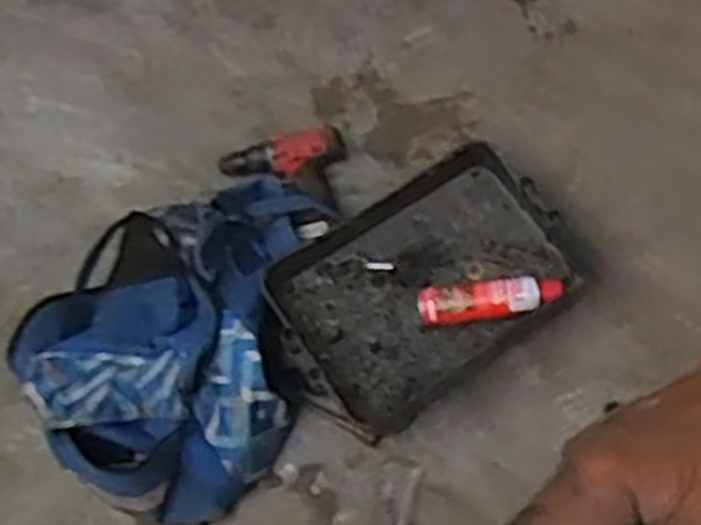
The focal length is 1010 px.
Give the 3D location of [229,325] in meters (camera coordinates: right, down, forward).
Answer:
(-0.150, 0.082, 1.386)

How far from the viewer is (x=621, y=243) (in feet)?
4.62

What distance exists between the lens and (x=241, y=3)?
1750 mm

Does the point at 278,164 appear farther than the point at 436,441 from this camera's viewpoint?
Yes

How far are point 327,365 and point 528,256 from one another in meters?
0.32

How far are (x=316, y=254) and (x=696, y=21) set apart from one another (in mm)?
738

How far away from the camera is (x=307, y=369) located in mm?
1377

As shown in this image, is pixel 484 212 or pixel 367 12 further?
pixel 367 12

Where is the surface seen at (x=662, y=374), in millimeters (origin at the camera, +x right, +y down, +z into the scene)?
(435, 159, 1362)

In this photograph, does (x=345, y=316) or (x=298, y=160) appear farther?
(x=298, y=160)

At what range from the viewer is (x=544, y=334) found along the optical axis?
4.507 feet

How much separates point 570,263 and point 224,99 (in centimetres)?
64.1

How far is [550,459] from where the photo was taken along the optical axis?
1352mm

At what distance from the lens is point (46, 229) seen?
1.66m

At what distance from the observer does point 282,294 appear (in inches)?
55.97

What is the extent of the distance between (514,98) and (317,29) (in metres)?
0.35

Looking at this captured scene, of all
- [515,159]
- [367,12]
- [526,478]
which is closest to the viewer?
[526,478]

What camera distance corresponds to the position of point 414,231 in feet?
4.76

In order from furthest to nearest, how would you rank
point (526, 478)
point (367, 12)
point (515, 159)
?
point (367, 12), point (515, 159), point (526, 478)

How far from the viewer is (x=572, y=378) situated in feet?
4.50

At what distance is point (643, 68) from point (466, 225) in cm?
41.2

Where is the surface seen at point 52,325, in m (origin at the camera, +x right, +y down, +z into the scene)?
(-0.383, 0.082, 1.460)

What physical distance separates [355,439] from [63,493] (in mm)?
406
